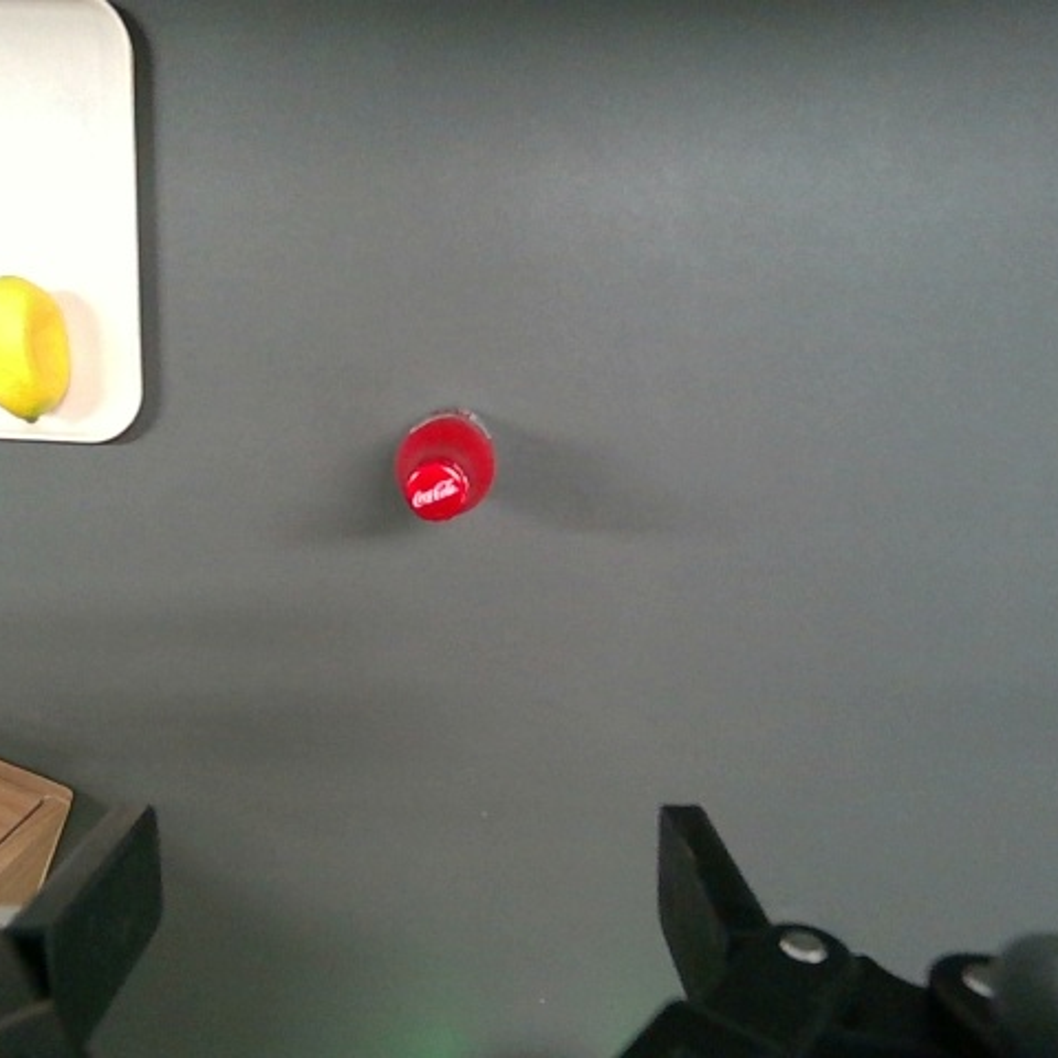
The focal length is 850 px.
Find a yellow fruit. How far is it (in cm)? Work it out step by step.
Pixel: (18, 351)
Opposite edges: (18, 278), (18, 415)
Apparent size = 415 − 278 = 137 px
True size ≈ 8.1 cm
Distance from the camera = focal length × true size / apparent size = 850 × 8.1 / 137 = 50.3 cm
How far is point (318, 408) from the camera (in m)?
0.541
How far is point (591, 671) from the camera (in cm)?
57.2
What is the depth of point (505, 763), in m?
0.588
